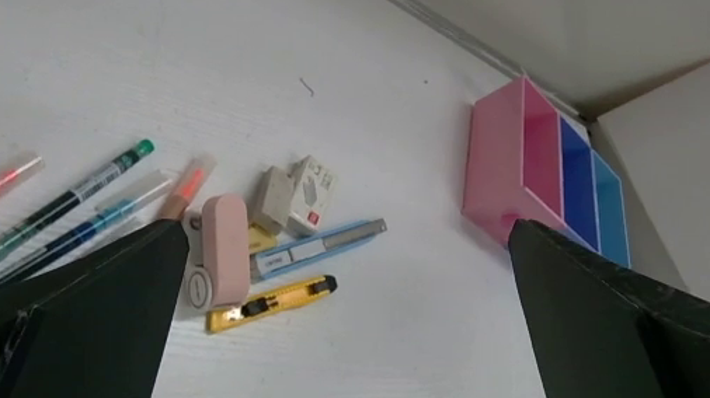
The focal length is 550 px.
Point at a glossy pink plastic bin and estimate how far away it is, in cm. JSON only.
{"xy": [514, 170], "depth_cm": 53.7}
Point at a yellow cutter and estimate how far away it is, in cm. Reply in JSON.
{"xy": [299, 294], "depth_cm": 37.6}
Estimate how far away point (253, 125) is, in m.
0.407
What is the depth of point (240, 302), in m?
0.324
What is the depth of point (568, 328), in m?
0.109
